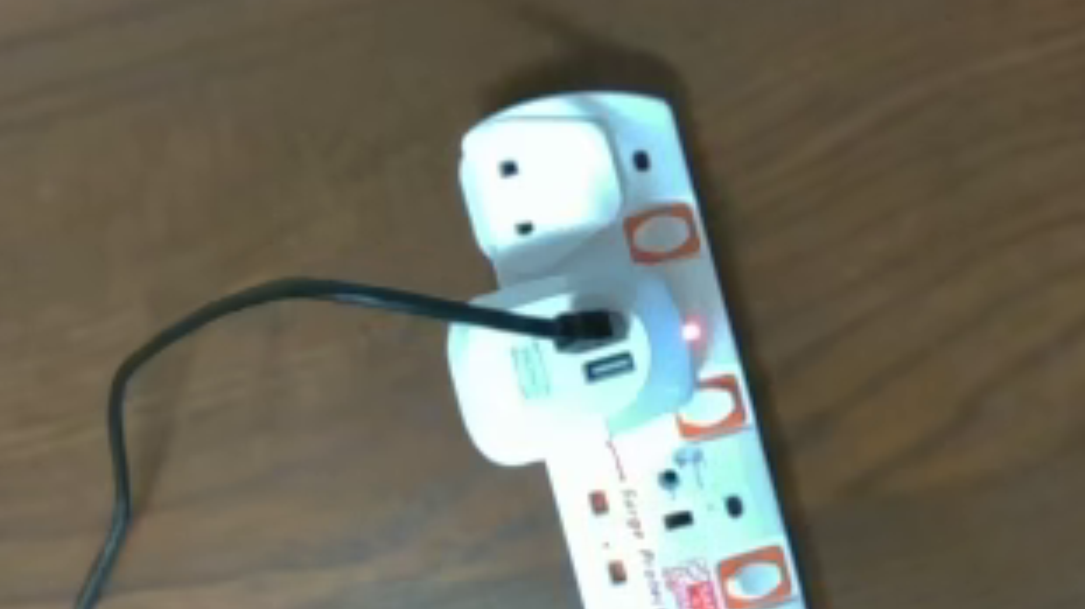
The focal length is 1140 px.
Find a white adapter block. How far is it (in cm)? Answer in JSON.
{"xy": [642, 432], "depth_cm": 34.8}
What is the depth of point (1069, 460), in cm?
35.0
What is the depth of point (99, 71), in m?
0.409
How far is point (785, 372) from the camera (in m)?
0.366
